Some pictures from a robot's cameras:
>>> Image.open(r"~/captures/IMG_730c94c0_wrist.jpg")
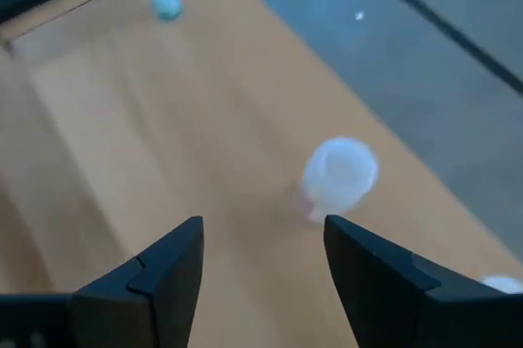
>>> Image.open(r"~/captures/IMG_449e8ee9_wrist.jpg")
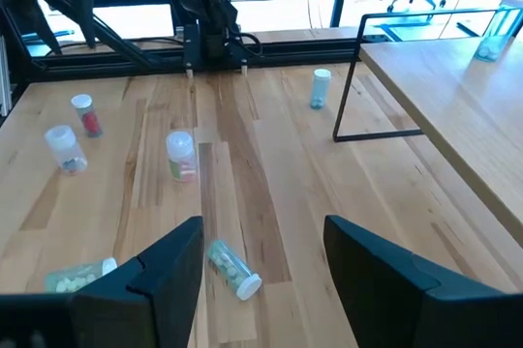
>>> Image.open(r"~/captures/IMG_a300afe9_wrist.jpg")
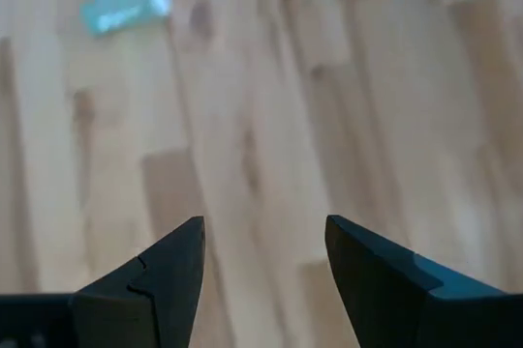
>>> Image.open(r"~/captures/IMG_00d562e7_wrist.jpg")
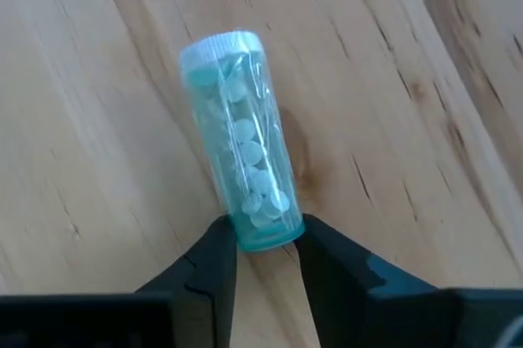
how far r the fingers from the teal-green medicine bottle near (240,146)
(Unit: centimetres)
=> It's 3.5 cm.
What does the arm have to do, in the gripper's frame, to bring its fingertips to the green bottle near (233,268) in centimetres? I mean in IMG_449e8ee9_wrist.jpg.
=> Travel 1.7 cm to the left, 14.0 cm down and 16.3 cm forward.
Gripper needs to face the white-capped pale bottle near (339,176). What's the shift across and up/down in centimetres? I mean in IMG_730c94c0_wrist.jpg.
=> Roughly 3.7 cm to the right and 0.2 cm up.
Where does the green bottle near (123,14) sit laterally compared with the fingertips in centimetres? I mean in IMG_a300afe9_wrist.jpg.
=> 10.1 cm to the left or so.
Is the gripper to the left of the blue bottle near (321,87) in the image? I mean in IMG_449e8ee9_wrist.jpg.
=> Yep.
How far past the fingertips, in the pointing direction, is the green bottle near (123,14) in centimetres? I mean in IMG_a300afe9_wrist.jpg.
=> Approximately 17.0 cm.
